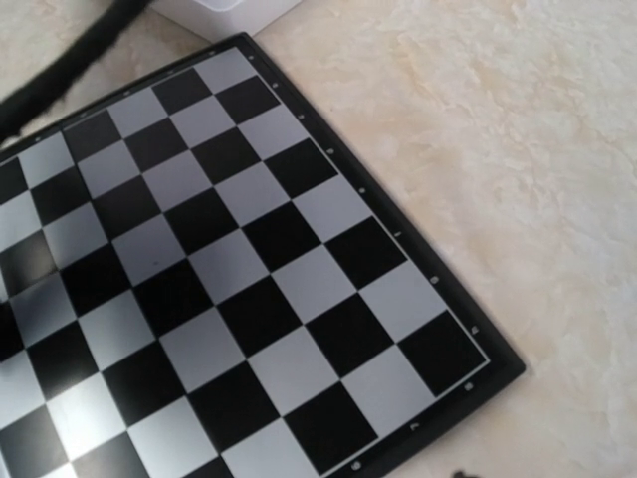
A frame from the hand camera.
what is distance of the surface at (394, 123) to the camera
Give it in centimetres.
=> roughly 31.9 cm
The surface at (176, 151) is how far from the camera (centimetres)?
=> roughly 28.9 cm
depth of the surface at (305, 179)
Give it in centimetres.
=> roughly 27.9 cm
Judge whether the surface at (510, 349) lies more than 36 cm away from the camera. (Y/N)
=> N
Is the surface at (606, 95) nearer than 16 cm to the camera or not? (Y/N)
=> N
